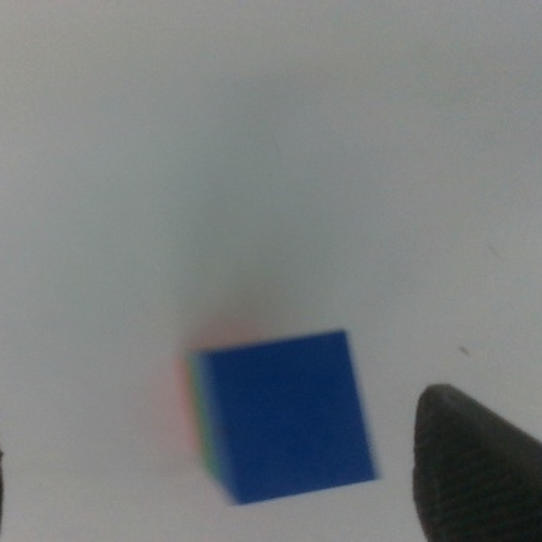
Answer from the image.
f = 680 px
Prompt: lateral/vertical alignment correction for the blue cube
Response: right 3.0 cm and down 8.4 cm

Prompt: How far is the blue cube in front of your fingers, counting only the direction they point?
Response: 11.1 cm

